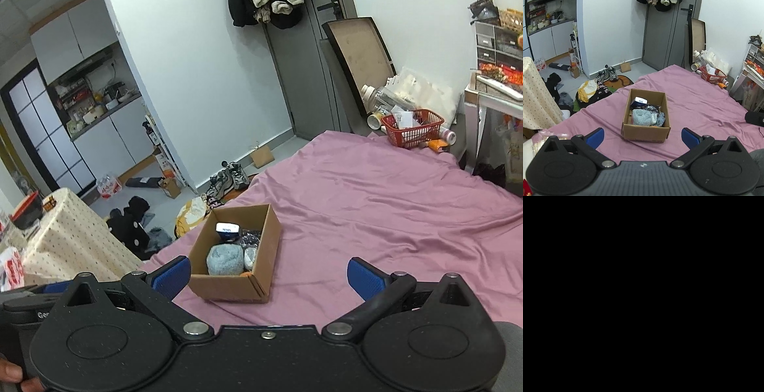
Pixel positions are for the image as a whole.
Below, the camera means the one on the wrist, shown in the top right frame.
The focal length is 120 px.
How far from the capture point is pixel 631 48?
1613 millimetres

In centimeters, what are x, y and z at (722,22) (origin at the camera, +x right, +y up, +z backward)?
(75.9, 72.7, -78.2)

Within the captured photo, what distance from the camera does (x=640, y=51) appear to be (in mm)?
1771

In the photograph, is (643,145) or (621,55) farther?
(621,55)

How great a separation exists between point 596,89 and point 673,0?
1.23m

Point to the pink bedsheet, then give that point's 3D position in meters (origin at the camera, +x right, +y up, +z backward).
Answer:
(700, 109), at (0.290, -0.055, -0.556)

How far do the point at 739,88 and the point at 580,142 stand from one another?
1.31 m

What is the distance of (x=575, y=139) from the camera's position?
0.261 ft

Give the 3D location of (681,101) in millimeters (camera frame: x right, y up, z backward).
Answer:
(194, -16, -594)

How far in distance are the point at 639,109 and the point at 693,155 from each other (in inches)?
15.50

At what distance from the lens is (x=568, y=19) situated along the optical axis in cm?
157.8

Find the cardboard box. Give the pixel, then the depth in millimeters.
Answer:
(645, 134), 376 millimeters

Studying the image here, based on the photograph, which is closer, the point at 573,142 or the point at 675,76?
the point at 573,142

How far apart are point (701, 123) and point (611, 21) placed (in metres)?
1.36

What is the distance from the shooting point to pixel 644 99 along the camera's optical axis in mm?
486

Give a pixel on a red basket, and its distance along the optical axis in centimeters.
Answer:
[712,75], 72.7 centimeters

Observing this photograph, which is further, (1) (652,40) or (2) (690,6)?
(1) (652,40)

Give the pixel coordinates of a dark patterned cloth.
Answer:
(652, 108)

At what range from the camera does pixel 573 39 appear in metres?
1.22

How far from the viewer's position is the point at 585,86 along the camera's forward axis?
1.10m

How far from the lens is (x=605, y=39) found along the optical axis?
1252mm
